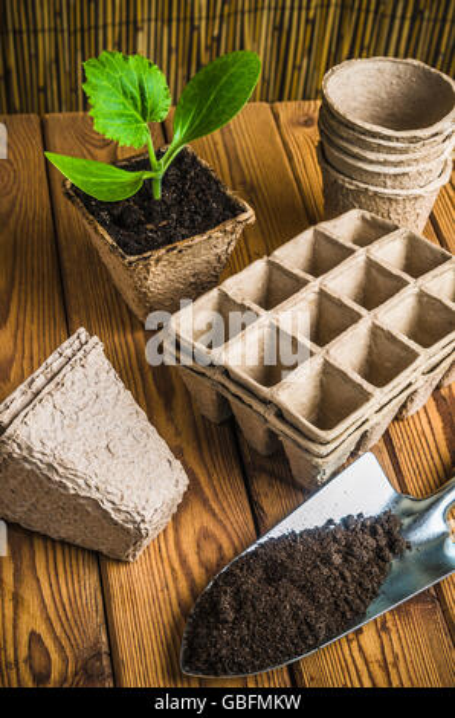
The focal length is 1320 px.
The vector from the peat pot with seedling at [162, 185] to the seedling plant at [151, 103] has a length of 5.1 cm.
The peat pot with seedling at [162, 185] has a depth from the camera of 70.5 cm.
The length of the seedling plant is about 11.5 cm.
The image puts the seedling plant at a depth of 67.0 cm.
